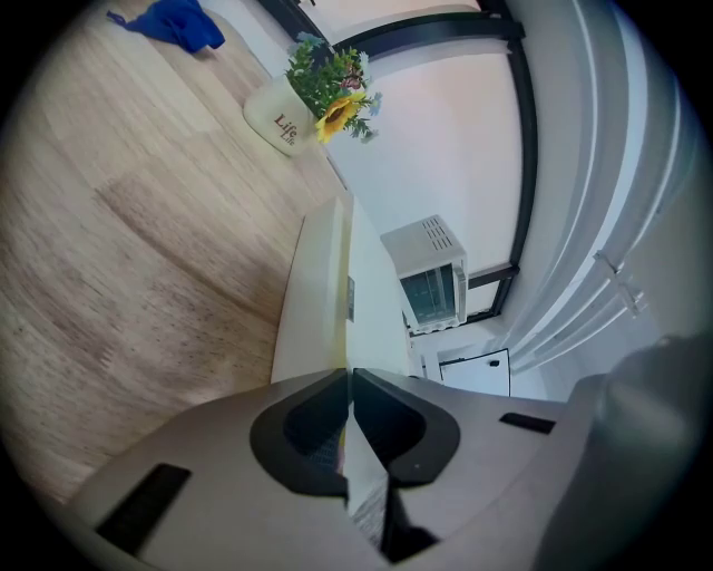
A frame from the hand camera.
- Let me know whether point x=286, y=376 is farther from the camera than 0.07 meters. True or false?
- true
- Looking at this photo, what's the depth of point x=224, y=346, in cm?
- Its depth is about 9.4 centimeters.
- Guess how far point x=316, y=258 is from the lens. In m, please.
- Somewhere near 0.159 meters.
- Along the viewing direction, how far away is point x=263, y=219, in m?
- 0.158 meters.
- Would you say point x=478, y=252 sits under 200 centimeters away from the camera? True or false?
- true
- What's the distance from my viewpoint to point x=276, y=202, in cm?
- Somewhere near 18.4 centimeters.
